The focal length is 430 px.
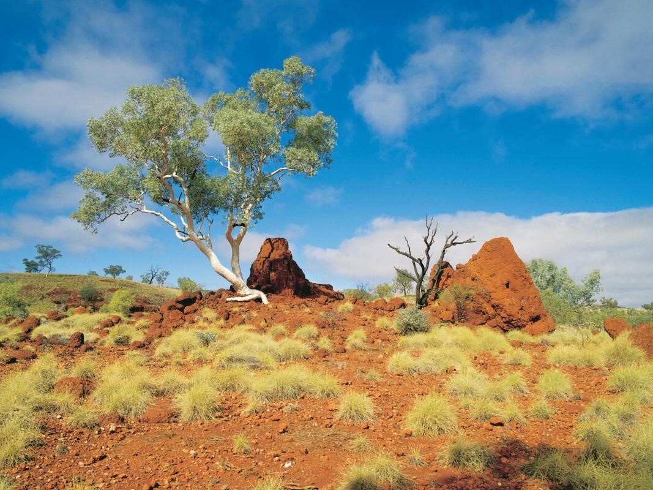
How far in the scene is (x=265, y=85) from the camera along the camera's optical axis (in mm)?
25755

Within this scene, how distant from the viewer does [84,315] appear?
22.0m

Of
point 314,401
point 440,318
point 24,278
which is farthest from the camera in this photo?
point 24,278

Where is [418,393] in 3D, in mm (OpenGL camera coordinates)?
(1964, -3185, -9262)

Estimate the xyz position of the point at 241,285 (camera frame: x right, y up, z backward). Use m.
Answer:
(-4.83, -2.26, -24.10)

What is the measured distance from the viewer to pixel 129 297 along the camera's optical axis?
2528 centimetres

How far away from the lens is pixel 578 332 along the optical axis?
55.0ft

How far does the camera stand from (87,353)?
47.1ft

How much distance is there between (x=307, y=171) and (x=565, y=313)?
15854 millimetres

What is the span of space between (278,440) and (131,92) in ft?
71.6

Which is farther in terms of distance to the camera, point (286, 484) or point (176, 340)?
point (176, 340)

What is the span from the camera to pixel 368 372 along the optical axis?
11.0 metres

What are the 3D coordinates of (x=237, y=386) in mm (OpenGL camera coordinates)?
(-1993, -3151, -9474)

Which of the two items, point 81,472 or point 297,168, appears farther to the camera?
point 297,168

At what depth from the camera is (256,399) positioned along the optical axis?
8624mm

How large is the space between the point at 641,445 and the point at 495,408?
2.34 metres

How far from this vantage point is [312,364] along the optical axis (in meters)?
11.9

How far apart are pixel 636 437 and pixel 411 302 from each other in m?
20.6

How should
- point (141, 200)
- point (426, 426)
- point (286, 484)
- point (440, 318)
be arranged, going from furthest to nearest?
point (141, 200)
point (440, 318)
point (426, 426)
point (286, 484)

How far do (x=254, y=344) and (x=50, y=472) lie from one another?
317 inches

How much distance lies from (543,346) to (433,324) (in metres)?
4.15

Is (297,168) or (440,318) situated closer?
(440,318)

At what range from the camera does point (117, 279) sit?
207ft
